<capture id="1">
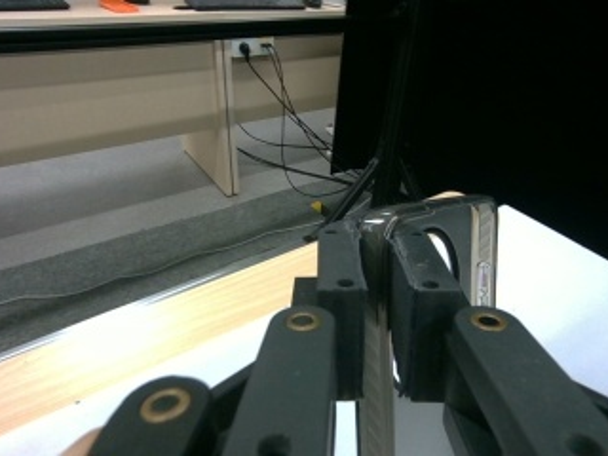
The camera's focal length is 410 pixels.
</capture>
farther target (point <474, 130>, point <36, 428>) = point <474, 130>
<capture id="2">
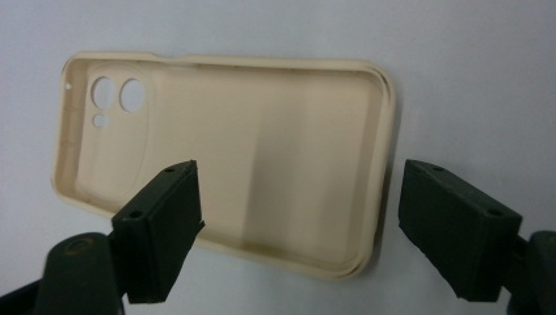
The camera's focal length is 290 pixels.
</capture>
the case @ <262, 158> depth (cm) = 12.7
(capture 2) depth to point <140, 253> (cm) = 6.4
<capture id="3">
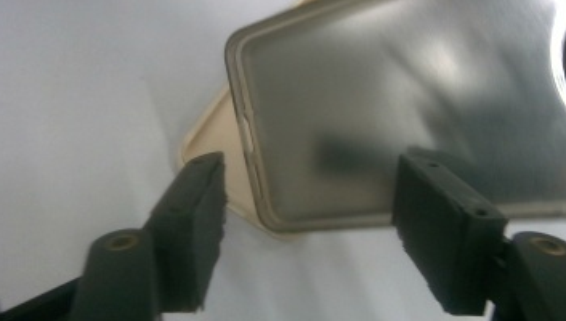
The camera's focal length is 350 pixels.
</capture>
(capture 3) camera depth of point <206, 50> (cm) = 21.3
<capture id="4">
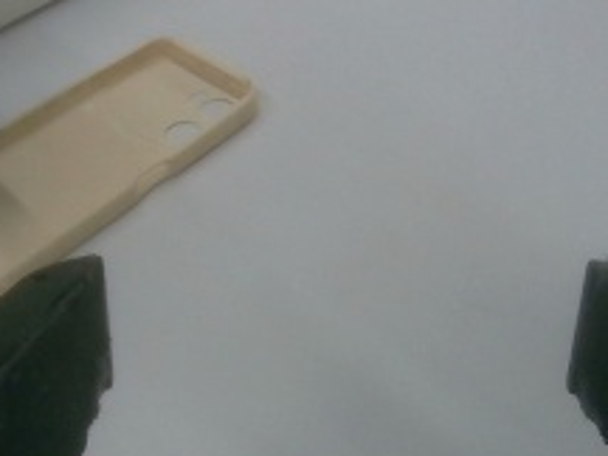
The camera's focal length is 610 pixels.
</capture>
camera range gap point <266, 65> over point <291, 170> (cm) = 4.9
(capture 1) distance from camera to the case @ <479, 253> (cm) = 12.6
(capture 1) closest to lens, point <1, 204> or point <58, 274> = point <58, 274>
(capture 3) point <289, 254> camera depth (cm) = 18.2
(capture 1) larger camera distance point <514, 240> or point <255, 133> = point <255, 133>
